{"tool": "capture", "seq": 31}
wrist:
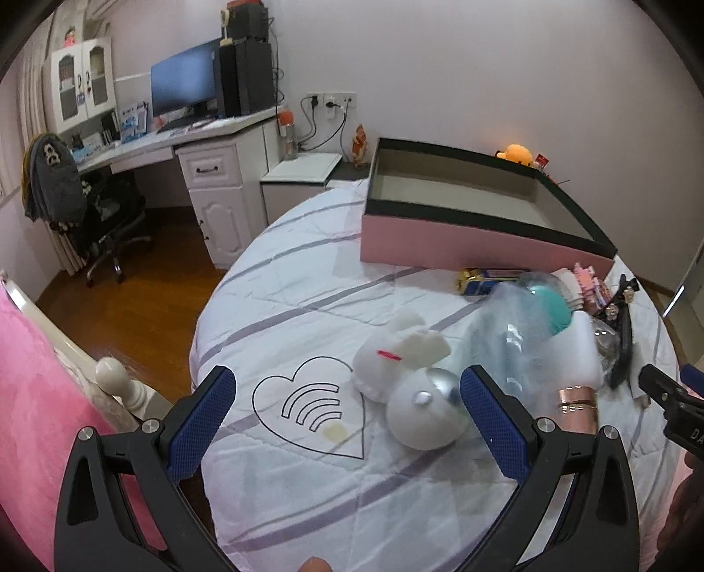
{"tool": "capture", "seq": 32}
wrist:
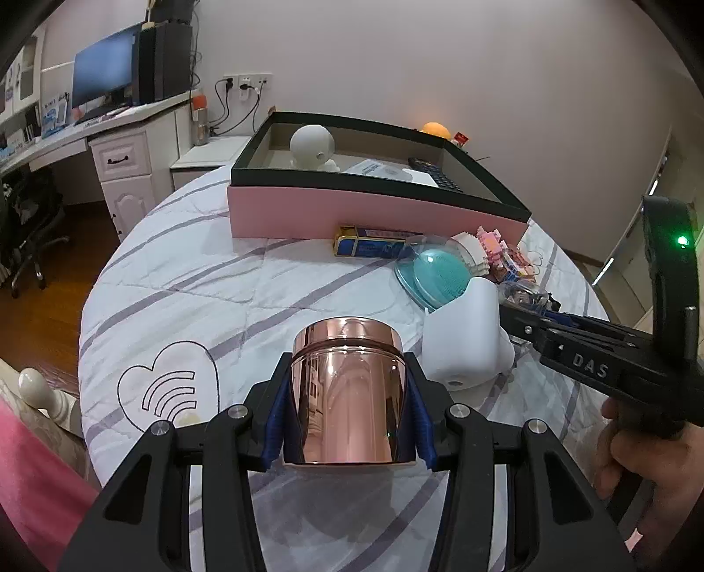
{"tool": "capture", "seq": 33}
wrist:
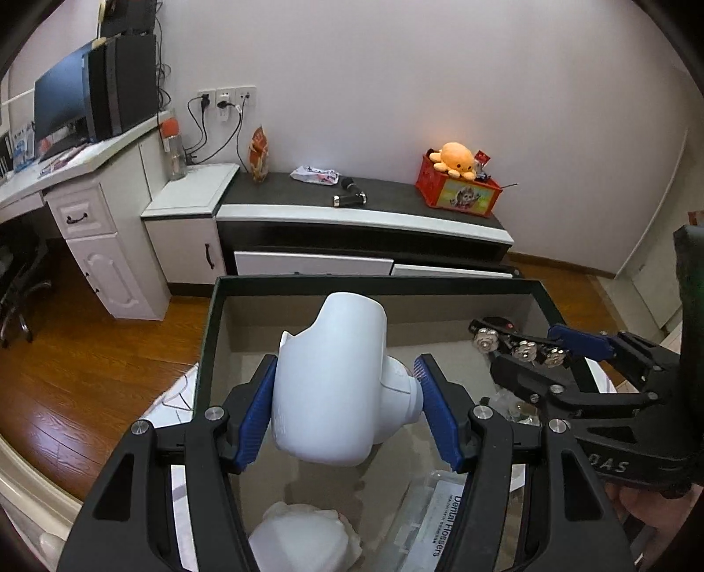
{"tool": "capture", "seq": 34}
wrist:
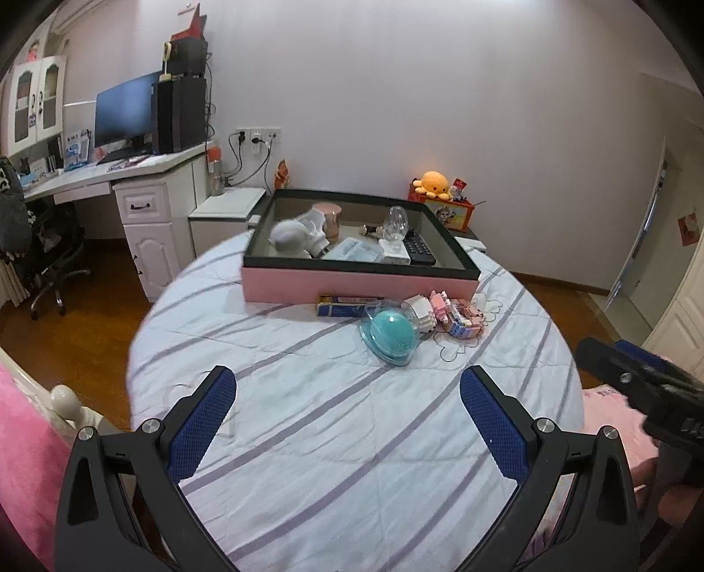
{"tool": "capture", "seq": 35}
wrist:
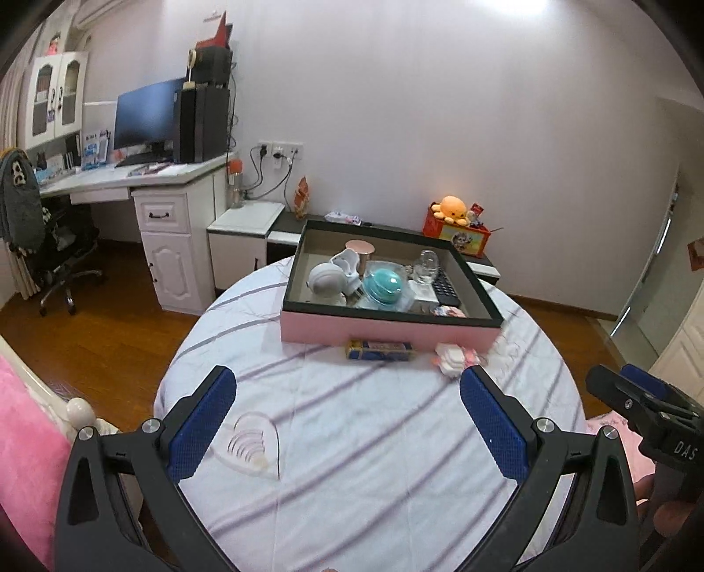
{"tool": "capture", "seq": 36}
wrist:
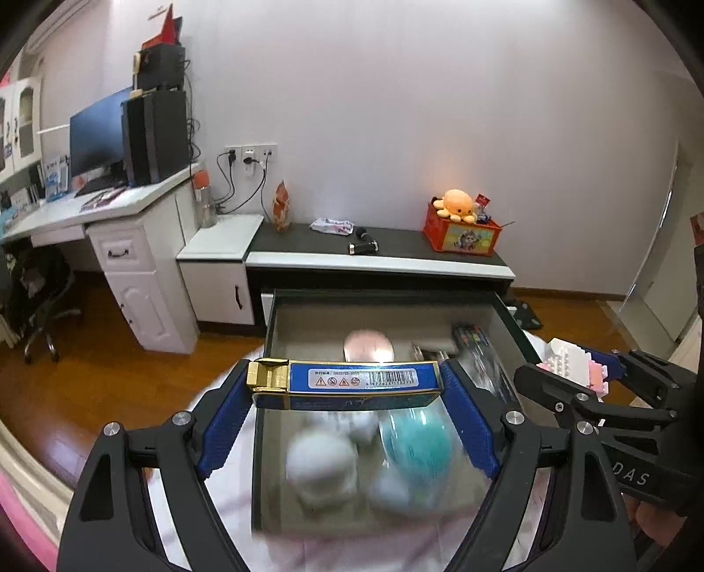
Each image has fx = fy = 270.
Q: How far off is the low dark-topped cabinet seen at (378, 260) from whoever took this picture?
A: 106.3 cm
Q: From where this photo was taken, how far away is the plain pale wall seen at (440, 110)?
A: 97.7 cm
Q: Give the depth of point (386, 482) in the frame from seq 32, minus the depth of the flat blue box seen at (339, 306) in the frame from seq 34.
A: -18.9 cm
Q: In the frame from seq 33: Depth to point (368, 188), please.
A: 106.0 cm
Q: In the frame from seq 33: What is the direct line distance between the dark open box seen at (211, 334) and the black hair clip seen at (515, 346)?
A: 18.1 cm
